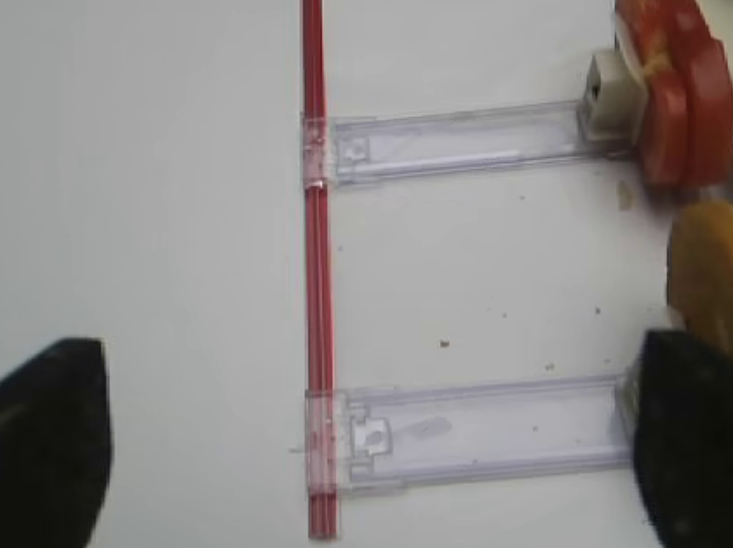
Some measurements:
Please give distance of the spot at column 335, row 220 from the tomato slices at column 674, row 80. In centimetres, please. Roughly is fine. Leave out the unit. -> 15
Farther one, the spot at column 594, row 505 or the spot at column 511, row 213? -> spot at column 511, row 213
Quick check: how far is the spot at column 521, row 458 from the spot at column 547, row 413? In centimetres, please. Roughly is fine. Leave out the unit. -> 2
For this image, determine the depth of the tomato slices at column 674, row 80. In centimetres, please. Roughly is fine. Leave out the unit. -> 31
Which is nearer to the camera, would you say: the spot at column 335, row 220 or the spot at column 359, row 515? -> spot at column 359, row 515
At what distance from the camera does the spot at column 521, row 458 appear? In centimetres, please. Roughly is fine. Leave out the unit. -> 32
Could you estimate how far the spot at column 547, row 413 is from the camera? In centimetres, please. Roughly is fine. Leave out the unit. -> 32
